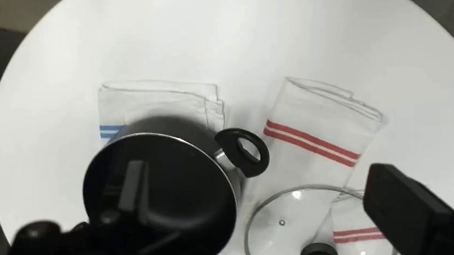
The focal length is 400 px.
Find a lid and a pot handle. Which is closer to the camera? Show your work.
Lid: pixel (313, 230), depth ≈ 69.1 cm
Pot handle: pixel (253, 165), depth ≈ 54.1 cm
Compare the depths: 54.1 < 69.1
Closer to the camera: pot handle
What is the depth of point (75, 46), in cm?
66.5
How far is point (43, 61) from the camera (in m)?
0.69
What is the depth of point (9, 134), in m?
0.76
